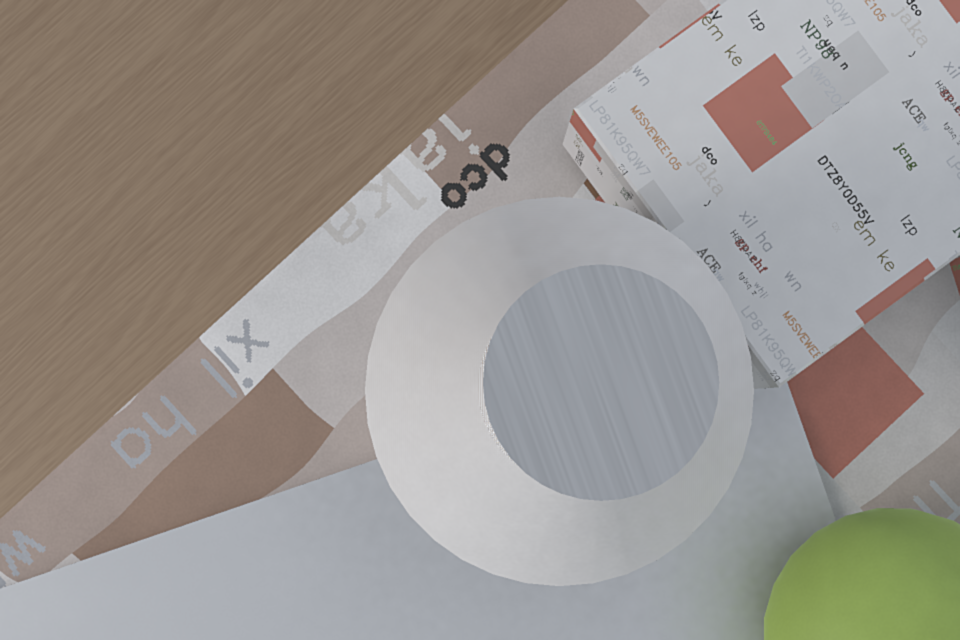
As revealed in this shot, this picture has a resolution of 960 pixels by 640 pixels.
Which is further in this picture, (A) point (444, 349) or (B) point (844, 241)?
(B) point (844, 241)

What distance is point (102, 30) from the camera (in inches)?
55.44

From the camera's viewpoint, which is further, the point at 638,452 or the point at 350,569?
the point at 350,569

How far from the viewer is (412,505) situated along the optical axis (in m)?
0.32

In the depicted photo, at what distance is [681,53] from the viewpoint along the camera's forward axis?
45.4 centimetres

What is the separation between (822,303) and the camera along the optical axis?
0.45m

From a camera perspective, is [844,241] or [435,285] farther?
[844,241]

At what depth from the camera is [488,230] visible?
0.32 m

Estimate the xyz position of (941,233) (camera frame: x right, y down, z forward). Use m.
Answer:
(0.124, -0.023, 0.451)

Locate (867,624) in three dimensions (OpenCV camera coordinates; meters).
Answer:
(0.103, 0.081, 0.445)

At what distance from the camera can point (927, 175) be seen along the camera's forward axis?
45.2 cm

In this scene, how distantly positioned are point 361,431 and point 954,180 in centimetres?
19.0

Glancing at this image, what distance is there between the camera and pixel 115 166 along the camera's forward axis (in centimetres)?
140.2

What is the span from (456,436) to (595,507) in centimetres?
2.7

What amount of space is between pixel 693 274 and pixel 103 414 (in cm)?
113.4

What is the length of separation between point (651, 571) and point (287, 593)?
0.364ft

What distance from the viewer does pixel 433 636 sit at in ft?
1.67
